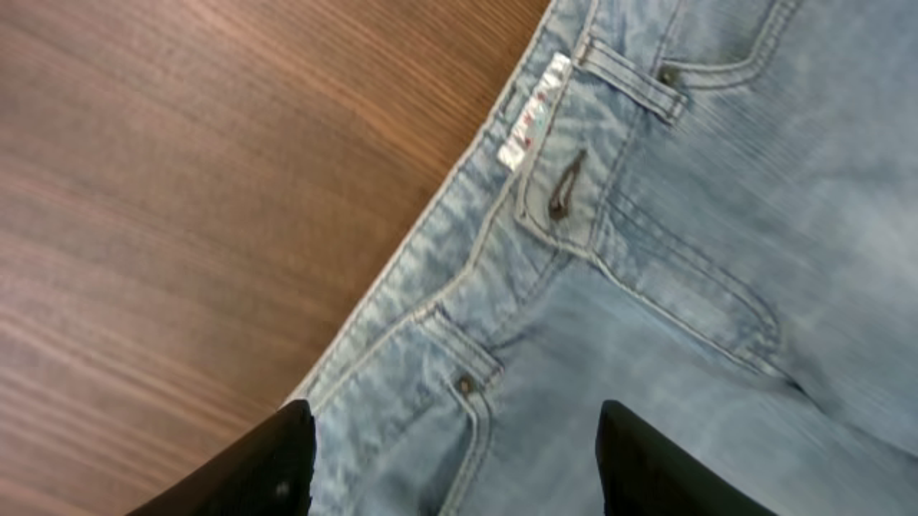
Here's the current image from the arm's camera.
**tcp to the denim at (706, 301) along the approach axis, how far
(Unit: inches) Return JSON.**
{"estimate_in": 5.1}

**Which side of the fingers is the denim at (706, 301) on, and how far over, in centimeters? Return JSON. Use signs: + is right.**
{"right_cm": 12.5}

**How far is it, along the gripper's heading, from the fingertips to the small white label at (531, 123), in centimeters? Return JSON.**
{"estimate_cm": 13.4}

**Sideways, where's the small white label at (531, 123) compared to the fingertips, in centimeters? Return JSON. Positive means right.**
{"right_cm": 3.1}

